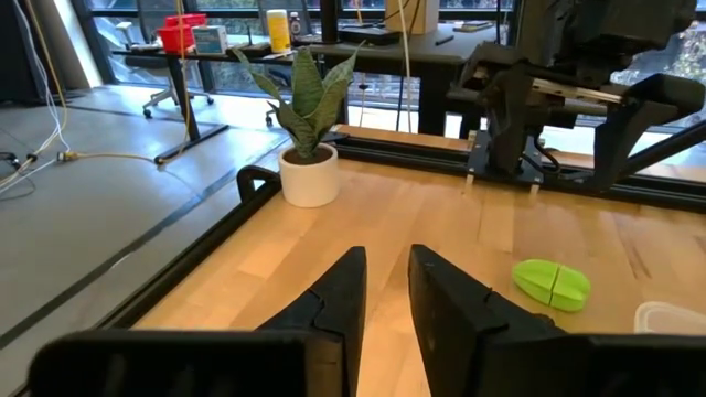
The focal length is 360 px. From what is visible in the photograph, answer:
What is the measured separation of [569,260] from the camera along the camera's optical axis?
1.509ft

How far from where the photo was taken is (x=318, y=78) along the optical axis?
0.494 metres

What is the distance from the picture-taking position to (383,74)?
966 millimetres

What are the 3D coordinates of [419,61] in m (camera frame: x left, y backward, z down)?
(-0.161, -0.901, -0.358)

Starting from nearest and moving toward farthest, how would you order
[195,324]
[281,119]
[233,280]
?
[195,324] < [233,280] < [281,119]

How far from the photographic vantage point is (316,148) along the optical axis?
565mm

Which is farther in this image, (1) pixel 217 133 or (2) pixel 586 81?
(1) pixel 217 133

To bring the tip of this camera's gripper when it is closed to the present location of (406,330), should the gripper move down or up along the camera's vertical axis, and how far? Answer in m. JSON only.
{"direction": "down", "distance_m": 0.115}

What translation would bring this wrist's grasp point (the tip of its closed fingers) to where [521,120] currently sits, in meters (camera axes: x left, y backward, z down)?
(-0.129, -0.190, -0.088)

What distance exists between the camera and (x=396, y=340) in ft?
1.195

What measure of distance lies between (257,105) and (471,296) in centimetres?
396.9

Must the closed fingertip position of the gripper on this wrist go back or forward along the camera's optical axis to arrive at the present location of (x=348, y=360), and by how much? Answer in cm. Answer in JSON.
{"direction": "back", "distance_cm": 4.6}

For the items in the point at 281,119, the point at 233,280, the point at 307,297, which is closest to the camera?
the point at 307,297

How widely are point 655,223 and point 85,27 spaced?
5.395m

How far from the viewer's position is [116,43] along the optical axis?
4.110 meters

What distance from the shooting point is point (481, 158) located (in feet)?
2.181

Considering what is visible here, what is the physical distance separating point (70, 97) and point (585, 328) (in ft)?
17.597

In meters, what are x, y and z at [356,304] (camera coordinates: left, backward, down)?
(0.000, -0.072, 0.021)

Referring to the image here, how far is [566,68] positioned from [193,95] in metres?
4.229

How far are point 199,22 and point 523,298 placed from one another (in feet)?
9.033

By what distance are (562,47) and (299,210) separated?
407 mm

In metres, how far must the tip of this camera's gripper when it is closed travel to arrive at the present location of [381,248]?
0.383

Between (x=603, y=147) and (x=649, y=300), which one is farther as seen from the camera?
(x=649, y=300)

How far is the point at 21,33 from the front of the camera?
11.209 ft

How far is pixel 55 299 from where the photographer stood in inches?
60.42

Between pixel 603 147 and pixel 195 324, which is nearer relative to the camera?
pixel 603 147

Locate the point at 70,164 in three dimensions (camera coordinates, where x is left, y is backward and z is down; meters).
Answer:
(2.157, -2.663, -0.284)
